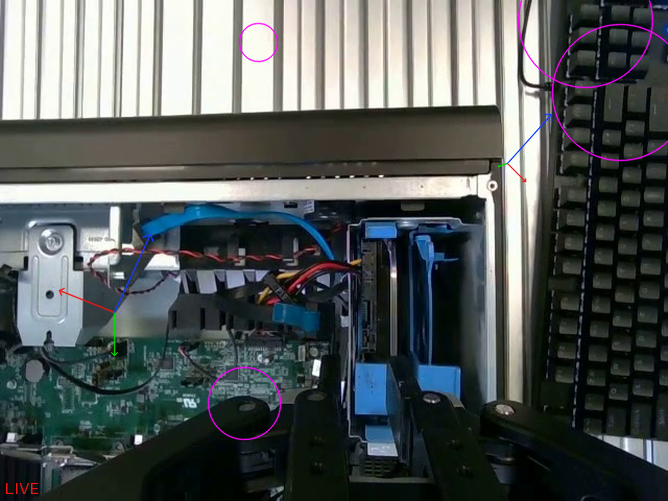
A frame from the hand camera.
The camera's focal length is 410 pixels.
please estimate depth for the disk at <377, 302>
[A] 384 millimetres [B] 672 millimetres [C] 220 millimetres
C
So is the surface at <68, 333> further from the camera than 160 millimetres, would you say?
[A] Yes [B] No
A
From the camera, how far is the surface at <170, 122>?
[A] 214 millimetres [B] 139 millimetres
A
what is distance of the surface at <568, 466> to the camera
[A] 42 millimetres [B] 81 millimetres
B
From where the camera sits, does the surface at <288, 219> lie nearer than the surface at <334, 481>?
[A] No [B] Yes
A
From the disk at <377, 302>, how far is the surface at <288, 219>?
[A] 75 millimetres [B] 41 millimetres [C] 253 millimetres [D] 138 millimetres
A
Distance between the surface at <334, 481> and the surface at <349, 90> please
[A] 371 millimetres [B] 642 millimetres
A
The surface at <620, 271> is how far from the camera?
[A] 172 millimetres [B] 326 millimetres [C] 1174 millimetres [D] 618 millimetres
B
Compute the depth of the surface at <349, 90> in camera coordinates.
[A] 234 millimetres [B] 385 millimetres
B
